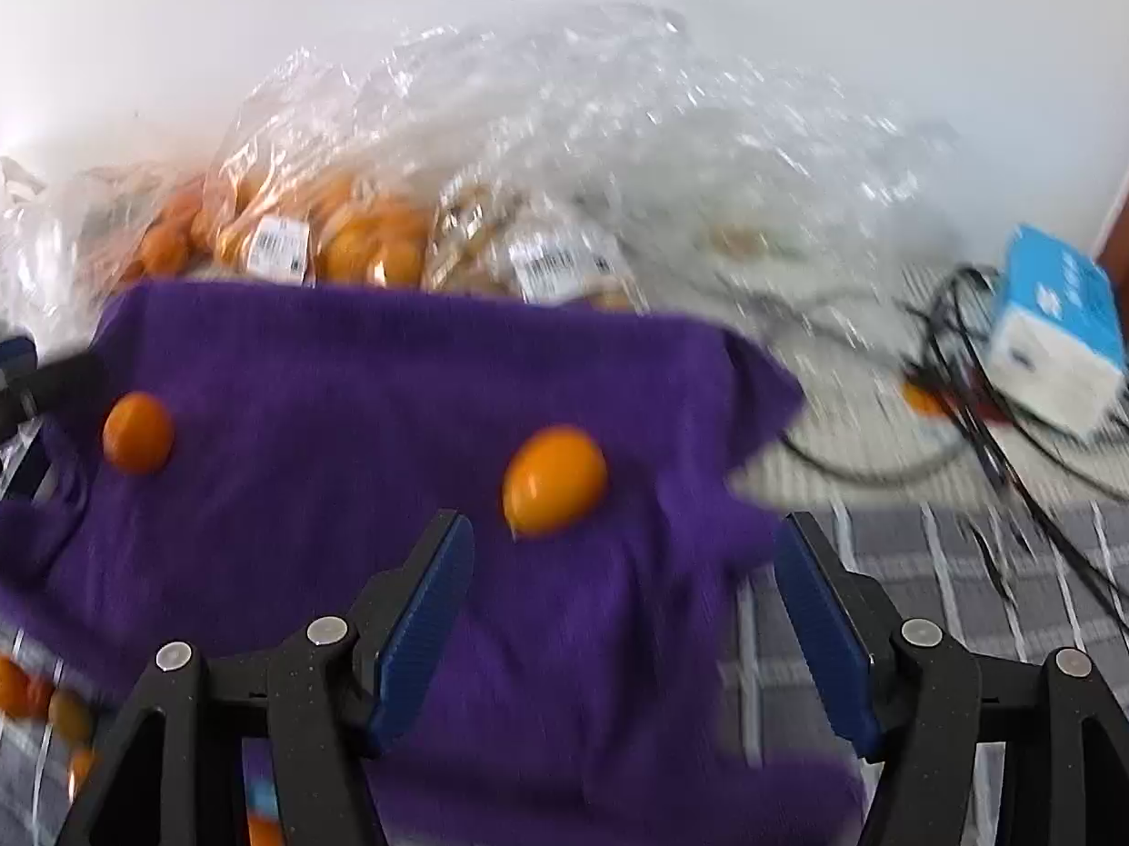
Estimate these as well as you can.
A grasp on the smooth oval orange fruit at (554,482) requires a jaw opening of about 4 centimetres.
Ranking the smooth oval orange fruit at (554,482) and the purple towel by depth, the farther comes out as the purple towel.
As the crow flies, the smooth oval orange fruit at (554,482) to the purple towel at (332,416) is 12 centimetres.
